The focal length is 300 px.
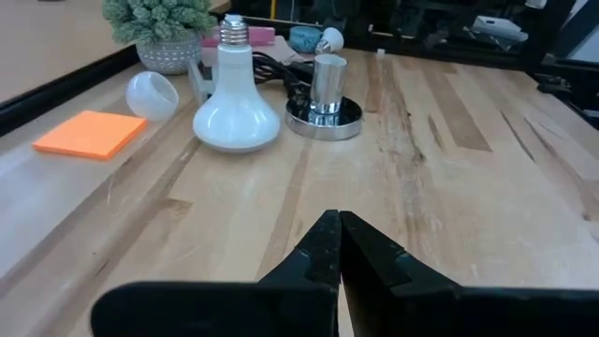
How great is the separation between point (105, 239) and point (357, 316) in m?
0.221

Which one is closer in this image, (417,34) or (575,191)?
(575,191)

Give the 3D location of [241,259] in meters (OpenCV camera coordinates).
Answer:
(-0.044, 0.065, 0.222)

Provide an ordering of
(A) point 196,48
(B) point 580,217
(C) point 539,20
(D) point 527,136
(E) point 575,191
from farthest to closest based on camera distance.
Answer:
(C) point 539,20 → (A) point 196,48 → (D) point 527,136 → (E) point 575,191 → (B) point 580,217

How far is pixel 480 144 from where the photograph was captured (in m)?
0.374

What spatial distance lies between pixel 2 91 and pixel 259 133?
372 millimetres

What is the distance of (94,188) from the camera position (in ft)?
0.875

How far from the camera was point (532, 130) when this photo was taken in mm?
415

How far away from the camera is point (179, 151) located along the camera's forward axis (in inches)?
12.50

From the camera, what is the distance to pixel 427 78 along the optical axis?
54.0 centimetres

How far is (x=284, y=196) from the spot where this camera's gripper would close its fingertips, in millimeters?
171

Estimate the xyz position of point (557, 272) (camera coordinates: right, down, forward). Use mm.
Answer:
(198, 79, 233)

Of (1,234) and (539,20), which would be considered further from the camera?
(539,20)

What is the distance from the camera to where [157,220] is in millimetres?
244

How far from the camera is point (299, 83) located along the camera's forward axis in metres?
0.431

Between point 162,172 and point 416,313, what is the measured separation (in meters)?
0.287

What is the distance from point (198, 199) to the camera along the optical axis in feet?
0.870

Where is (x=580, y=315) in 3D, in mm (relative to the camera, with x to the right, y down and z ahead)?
(31, 16, 34)

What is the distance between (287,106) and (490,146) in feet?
0.844

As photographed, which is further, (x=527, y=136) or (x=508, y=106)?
(x=508, y=106)

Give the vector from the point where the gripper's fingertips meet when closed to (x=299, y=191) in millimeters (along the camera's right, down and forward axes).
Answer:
(-13, 0, 175)

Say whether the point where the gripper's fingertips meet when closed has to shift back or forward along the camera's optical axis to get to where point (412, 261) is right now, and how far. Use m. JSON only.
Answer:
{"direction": "back", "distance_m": 0.043}

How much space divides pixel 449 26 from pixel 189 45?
51.5 centimetres

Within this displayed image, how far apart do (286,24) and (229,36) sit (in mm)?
494

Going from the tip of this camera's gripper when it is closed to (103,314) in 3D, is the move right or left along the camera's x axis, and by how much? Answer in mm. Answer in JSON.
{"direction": "left", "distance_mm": 33}

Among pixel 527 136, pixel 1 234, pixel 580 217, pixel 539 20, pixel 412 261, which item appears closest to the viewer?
pixel 412 261

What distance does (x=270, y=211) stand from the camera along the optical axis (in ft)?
0.860
